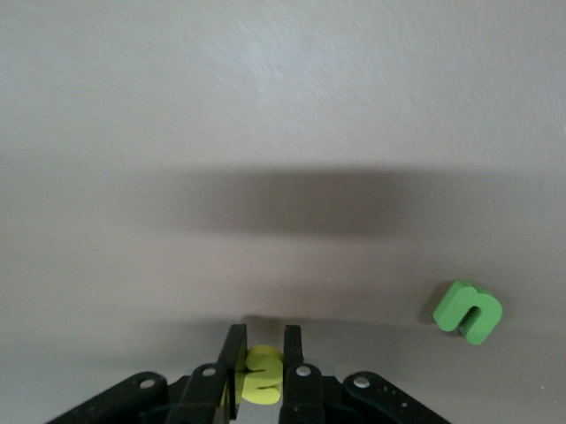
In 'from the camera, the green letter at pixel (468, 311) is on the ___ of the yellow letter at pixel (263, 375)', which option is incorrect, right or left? Left
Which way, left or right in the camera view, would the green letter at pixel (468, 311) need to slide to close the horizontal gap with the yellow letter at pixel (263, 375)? Left
